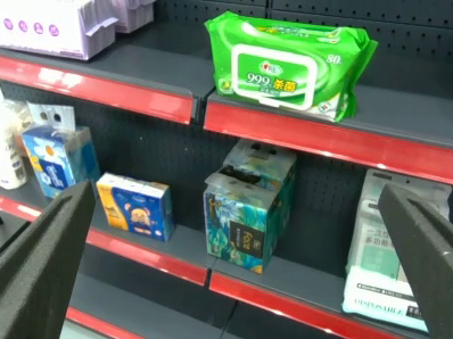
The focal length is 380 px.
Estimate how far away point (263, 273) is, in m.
0.779
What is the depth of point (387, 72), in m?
0.604
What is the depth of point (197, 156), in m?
0.909
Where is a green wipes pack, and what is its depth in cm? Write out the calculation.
Position in the image: (289, 63)
Edge pixels: (213, 58), (360, 76)
Apparent size = √((360 − 213)² + (76 − 58)²) = 148 px
Physical size ≈ 18.8 cm
Depth = focal length × physical size ÷ apparent size = 380 × 18.8 ÷ 148 = 48.3 cm
